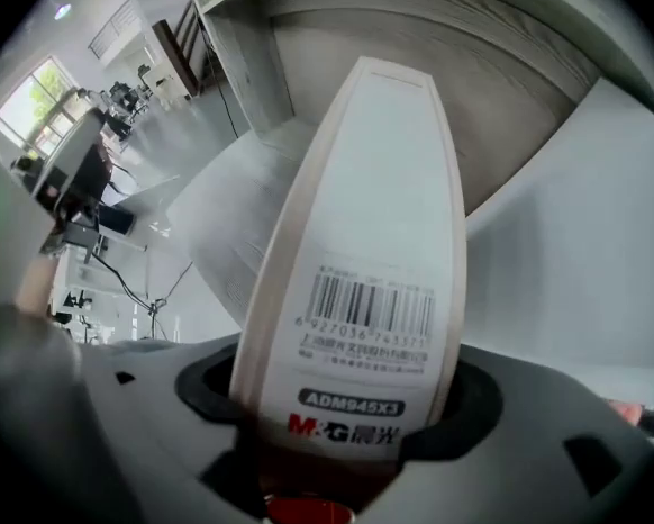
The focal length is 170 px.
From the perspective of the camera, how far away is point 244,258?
0.308 meters

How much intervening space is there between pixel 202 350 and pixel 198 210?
15.84 inches

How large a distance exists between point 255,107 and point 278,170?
0.176 m

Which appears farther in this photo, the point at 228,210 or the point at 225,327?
the point at 225,327

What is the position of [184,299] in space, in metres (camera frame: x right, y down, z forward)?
(-1.103, 0.302, 1.095)

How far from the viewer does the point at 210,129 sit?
1.290m

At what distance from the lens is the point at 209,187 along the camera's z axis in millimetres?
361

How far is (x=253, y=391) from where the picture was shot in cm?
5.9

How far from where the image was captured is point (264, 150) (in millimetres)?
370

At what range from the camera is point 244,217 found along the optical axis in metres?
0.330

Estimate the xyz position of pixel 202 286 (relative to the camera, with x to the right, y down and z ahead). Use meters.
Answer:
(-0.916, 0.185, 1.100)

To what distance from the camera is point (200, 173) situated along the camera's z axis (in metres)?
0.377

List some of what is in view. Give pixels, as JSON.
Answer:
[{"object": "white box", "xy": [378, 208]}, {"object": "cream box", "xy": [369, 232]}]

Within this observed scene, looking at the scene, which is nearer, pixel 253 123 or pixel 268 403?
pixel 268 403

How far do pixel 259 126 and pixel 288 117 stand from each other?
0.095 meters

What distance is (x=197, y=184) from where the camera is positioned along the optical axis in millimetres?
369

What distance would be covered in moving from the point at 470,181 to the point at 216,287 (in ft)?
1.686

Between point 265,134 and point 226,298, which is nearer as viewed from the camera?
point 226,298
